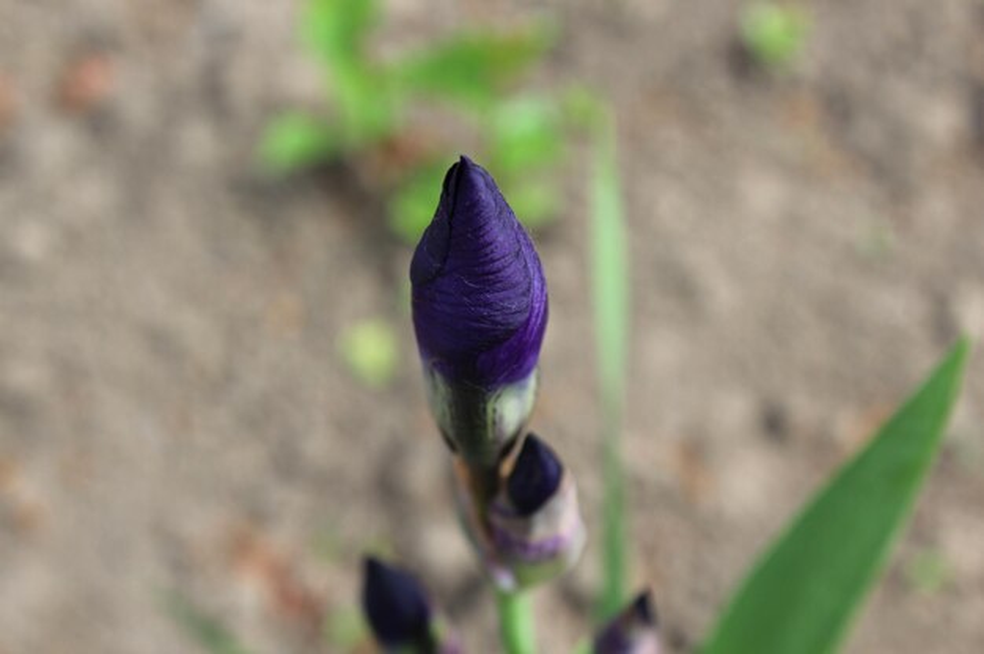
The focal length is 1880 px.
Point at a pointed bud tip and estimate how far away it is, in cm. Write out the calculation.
Position in the image: (393, 604)
Opposite edges: (370, 557), (412, 640)
Span in the image = √((412 − 370)² + (640 − 557)²) = 93 px
Real span ≈ 1.9 cm
Depth = focal length × real span / span in the image = 1880 × 1.9 / 93 = 38.4 cm
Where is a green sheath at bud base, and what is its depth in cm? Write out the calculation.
Position in the image: (480, 415)
Opposite edges: (431, 411), (528, 417)
Span in the image = √((528 − 431)² + (417 − 411)²) = 97 px
Real span ≈ 1.8 cm
Depth = focal length × real span / span in the image = 1880 × 1.8 / 97 = 34.9 cm
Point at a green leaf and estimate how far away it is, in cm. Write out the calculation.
Position in the image: (610, 354)
Opposite edges: (605, 109), (615, 609)
Span in the image = √((615 − 605)² + (609 − 109)²) = 500 px
Real span ≈ 12.9 cm
Depth = focal length × real span / span in the image = 1880 × 12.9 / 500 = 48.5 cm
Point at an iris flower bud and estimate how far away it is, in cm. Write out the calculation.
Position in the image: (477, 313)
Opposite edges: (467, 159), (486, 464)
Span in the image = √((486 − 467)² + (464 − 159)²) = 306 px
Real span ≈ 5.0 cm
Depth = focal length × real span / span in the image = 1880 × 5.0 / 306 = 30.7 cm
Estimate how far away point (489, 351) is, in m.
0.318
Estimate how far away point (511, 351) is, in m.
0.320
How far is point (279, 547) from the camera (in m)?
0.660
